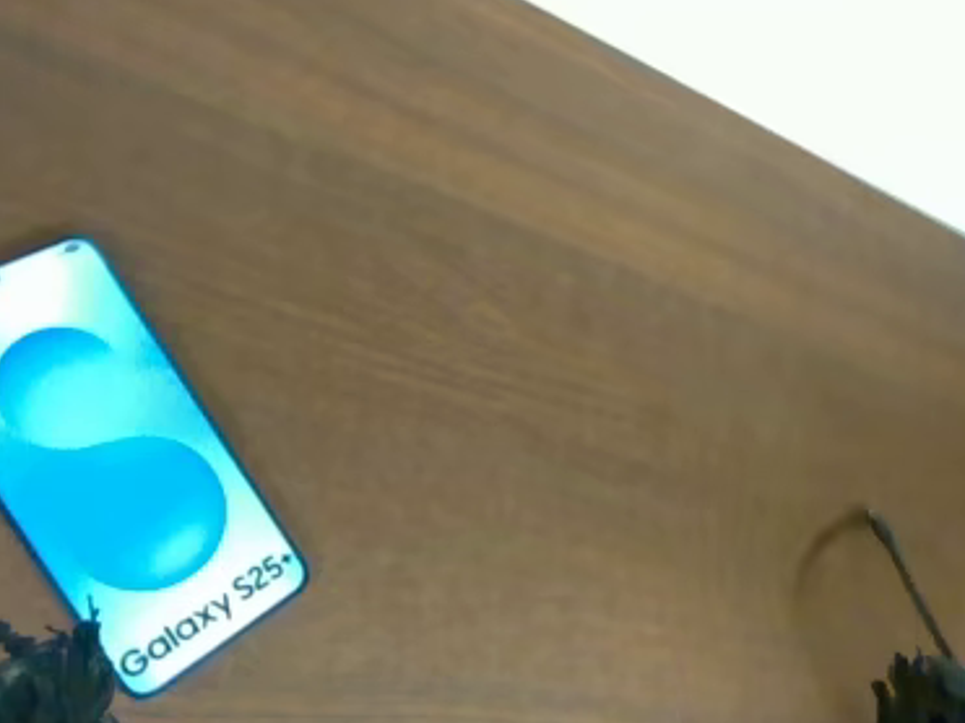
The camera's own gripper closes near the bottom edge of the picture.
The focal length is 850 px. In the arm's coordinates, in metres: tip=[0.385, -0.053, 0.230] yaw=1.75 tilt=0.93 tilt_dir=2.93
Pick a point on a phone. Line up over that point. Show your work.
Phone: pixel (32, 352)
Going straight down, the gripper lands at: (184, 714)
Gap right in the picture ≈ -0.071 m
Gap up in the picture ≈ 0.119 m
Picture right, in the arm's axes = (cos(yaw), sin(yaw)) = (cos(1.75), sin(1.75)) = (-0.178, 0.984)
Picture up, in the arm's axes = (-sin(yaw), cos(yaw)) = (-0.984, -0.178)
Move = gap right × picture right + gap up × picture up = -0.071 × (-0.178, 0.984) + 0.119 × (-0.984, -0.178) = (-0.104, -0.091) m
Goal = tip + move = (0.385, -0.053) + (-0.104, -0.091) = (0.281, -0.144) m
Length of the move = √((-0.104)² + (-0.091)²) = 0.138 m
Lined up before moving (within 0.02 m)? 0.138 ≥ 0.02, so no
